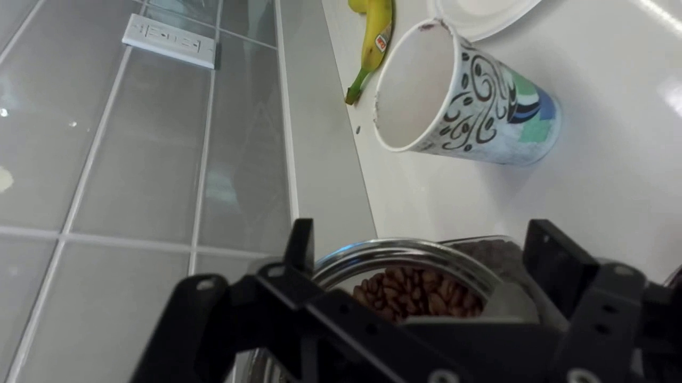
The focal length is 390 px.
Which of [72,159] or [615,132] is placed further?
[72,159]

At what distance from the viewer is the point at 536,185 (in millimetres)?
288

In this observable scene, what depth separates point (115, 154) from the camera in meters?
0.380

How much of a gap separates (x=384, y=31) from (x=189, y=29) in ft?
0.918

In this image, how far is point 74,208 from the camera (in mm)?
329

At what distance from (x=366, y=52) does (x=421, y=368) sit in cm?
49.2

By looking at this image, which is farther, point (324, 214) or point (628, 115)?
point (324, 214)

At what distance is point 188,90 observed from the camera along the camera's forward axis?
48.2cm

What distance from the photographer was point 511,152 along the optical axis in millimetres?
271

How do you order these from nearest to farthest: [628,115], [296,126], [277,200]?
[628,115]
[277,200]
[296,126]

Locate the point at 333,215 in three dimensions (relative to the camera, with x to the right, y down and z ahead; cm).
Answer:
(-1.3, 2.6, 45.3)

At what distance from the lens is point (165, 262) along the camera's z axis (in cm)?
33.5

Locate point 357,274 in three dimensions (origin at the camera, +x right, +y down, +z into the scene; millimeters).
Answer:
(7, 45, 214)

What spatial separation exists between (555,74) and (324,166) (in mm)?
281

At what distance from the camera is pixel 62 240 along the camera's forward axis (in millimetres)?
310

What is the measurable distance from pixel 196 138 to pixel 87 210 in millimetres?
140

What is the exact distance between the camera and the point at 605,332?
3.23 inches

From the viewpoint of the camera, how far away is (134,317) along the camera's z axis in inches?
11.73

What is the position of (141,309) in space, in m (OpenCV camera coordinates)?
(-0.157, 0.091, 0.304)

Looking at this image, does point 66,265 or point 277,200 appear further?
point 277,200

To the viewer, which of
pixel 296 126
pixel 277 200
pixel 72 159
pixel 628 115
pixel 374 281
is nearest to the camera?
pixel 374 281

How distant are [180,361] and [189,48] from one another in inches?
20.88

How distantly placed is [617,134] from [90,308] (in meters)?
0.380
